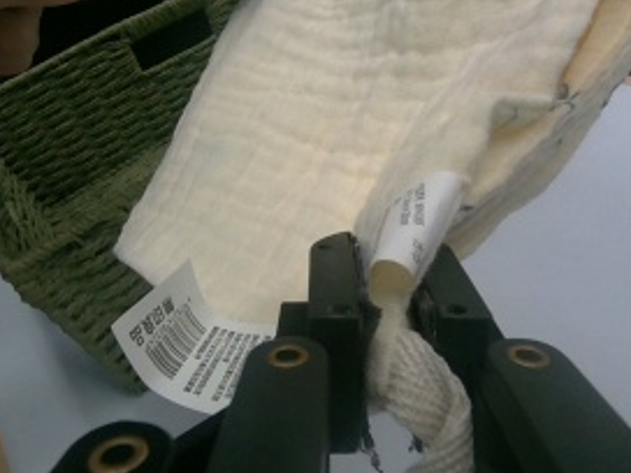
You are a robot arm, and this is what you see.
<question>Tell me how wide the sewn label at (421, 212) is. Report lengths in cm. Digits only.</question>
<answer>1.2</answer>
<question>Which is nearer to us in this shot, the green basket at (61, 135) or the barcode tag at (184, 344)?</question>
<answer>barcode tag</answer>
